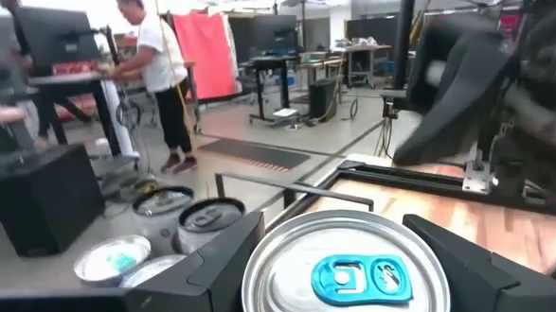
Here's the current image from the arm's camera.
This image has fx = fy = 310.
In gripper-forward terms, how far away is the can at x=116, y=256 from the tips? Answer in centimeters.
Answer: approx. 10.4 centimeters
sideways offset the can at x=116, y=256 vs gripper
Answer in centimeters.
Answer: left by 15.8 centimeters
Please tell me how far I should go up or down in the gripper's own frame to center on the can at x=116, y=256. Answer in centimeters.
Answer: down by 8.7 centimeters
